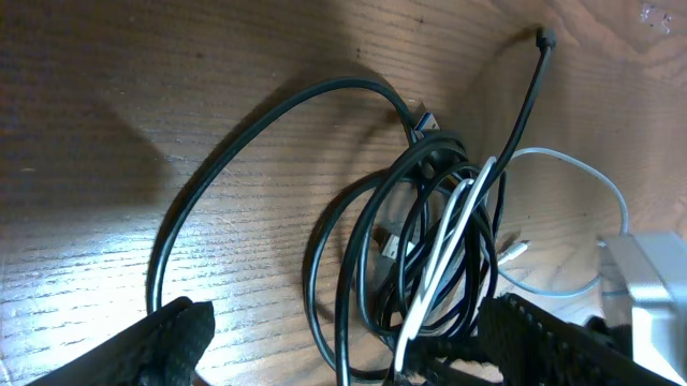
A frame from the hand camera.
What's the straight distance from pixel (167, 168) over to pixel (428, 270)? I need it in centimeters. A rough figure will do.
11 cm
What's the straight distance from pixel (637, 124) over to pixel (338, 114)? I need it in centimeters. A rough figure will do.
38 cm
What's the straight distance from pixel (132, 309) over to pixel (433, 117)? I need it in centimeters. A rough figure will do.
15 cm
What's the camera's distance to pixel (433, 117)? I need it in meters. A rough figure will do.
0.18 m
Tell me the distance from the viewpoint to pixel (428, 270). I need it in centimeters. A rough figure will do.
15 cm
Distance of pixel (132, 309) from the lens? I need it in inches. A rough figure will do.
5 in
